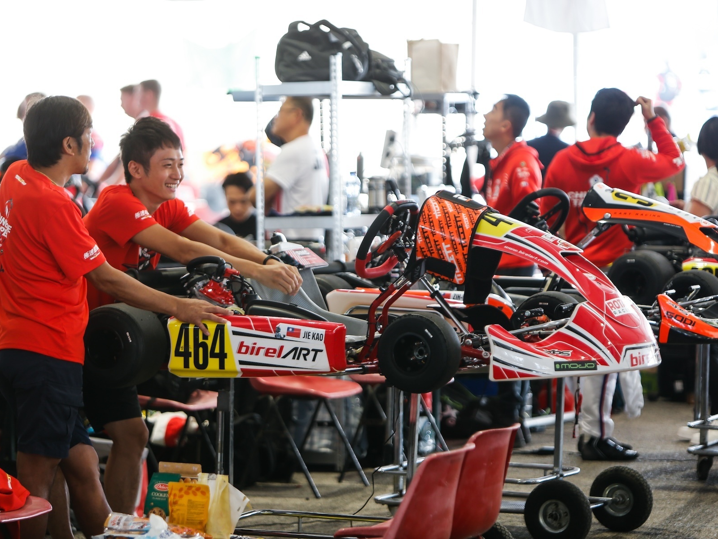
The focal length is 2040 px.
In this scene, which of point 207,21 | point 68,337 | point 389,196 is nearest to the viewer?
point 68,337

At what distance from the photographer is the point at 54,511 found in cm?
661

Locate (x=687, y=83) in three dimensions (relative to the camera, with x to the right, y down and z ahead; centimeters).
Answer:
(330, -187, 2049)

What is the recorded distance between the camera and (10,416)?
8.90 meters

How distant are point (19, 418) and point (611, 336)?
1938mm

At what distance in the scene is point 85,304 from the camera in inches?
249

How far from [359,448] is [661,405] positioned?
15.4ft

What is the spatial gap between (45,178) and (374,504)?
3.91 meters

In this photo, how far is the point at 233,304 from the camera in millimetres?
7089

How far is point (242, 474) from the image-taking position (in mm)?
10233

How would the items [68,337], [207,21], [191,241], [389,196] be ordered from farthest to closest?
1. [207,21]
2. [389,196]
3. [191,241]
4. [68,337]

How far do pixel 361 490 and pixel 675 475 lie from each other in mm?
1714

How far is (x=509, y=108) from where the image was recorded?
38.0 ft

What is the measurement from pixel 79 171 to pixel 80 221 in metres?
0.31

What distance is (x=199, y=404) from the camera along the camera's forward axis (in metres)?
9.54

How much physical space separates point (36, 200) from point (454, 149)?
906cm

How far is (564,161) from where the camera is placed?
37.5ft

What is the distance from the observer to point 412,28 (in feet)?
68.0

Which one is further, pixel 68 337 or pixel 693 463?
pixel 693 463

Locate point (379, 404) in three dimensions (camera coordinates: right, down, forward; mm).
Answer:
(114, 750, 11360)

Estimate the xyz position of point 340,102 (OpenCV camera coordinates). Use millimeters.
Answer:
(-111, -1022, 12484)

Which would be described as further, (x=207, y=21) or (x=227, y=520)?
(x=207, y=21)
